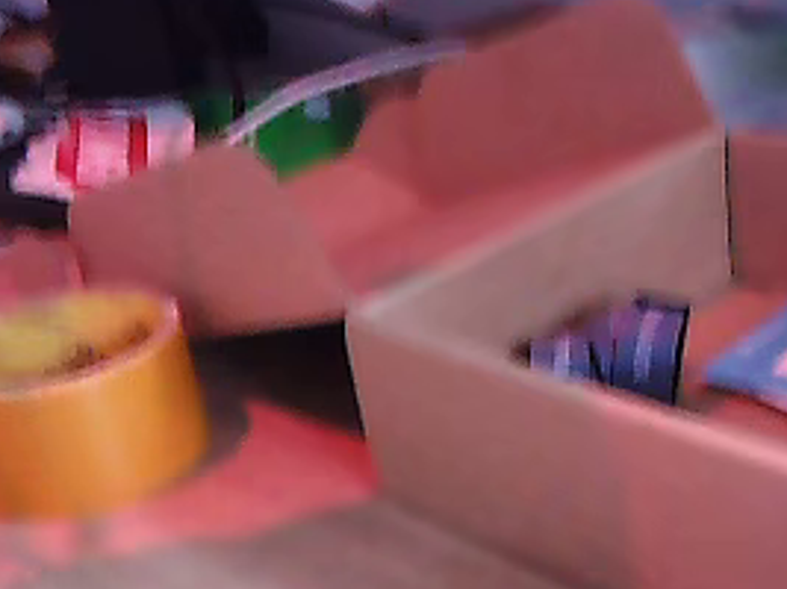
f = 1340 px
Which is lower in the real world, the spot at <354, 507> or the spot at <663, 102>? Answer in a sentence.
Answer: The spot at <354, 507> is lower.
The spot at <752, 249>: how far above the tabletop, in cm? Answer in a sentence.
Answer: It's 1.7 centimeters up.
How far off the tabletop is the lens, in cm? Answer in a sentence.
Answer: It's 23.8 centimeters up.
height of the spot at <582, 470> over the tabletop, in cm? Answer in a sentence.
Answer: Its height is 4.5 centimeters.
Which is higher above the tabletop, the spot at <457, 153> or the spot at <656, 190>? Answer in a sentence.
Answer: It's the spot at <656, 190>.
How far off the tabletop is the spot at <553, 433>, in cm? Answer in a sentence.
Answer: Its height is 5.3 centimeters.
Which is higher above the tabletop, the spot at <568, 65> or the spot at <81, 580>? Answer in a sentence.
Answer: The spot at <568, 65> is higher.
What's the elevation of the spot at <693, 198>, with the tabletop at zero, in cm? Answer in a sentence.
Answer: It's 4.5 centimeters up.
